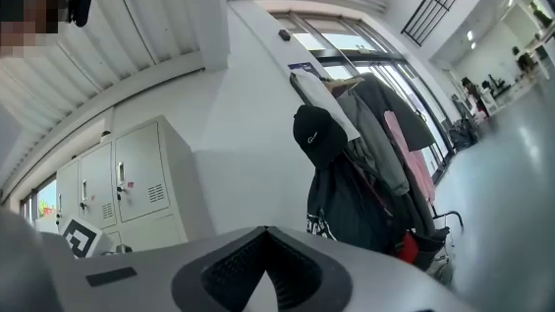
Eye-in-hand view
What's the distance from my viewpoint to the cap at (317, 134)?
About 50.2 centimetres
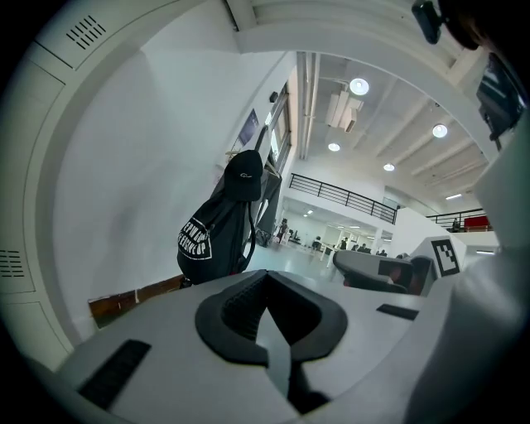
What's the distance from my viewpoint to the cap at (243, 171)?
About 51.3 centimetres
